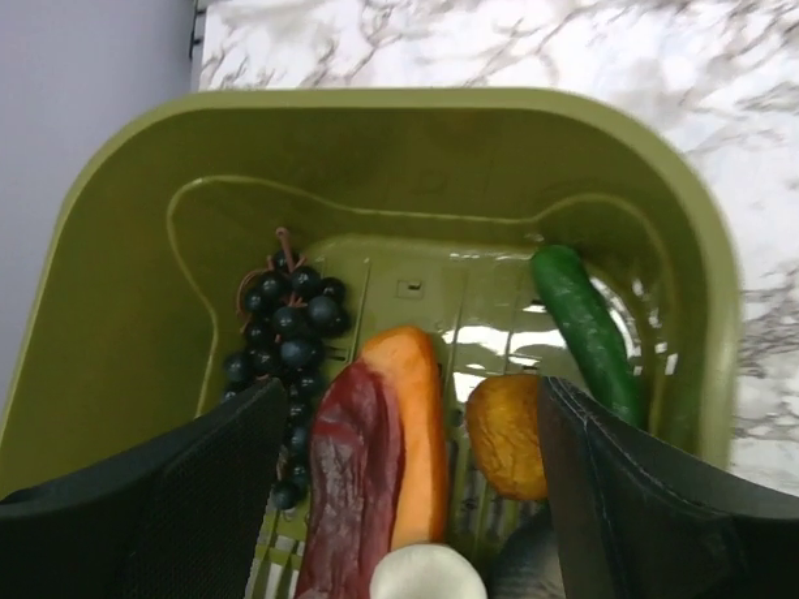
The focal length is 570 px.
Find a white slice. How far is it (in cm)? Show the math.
Location: (428, 589)
Edge pixels: (370, 584), (482, 584)
Apparent size = 482 - 370 = 112 px
True size ≈ 5.3 cm
Distance = focal length * true size / apparent size = 570 * 5.3 / 112 = 27.0 cm
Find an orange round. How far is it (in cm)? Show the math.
Location: (507, 436)
Edge pixels: (500, 375), (509, 499)
Apparent size = sqrt((509 - 500)^2 + (499 - 375)^2) = 124 px
True size ≈ 6.0 cm
Distance = focal length * true size / apparent size = 570 * 6.0 / 124 = 27.6 cm
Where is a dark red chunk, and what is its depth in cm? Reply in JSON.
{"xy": [349, 495], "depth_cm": 31.1}
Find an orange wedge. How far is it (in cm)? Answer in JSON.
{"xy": [417, 405], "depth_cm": 30.8}
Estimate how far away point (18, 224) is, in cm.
36.9
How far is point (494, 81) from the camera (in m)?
0.386
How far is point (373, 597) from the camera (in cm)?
26.8
